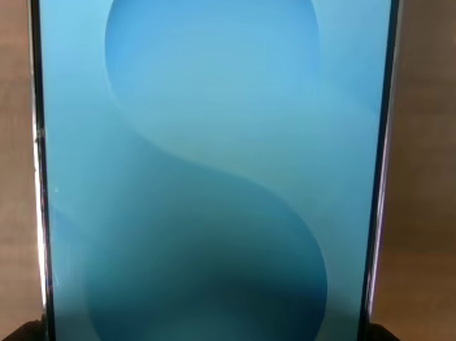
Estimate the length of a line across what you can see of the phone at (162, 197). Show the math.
Real span: about 6.5 cm
Endpoints: (38, 197), (381, 197)
Apparent span = 381 - 38 = 343 px
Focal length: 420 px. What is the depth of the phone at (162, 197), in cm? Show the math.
Depth = focal length * real span / apparent span = 420 * 6.5 / 343 = 8.0 cm
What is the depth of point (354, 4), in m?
0.07
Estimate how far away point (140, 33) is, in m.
0.07
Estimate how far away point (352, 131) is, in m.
0.08
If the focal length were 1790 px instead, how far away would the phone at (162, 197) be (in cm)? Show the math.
Depth = focal length * real span / apparent span = 1790 * 6.5 / 343 = 33.9 cm
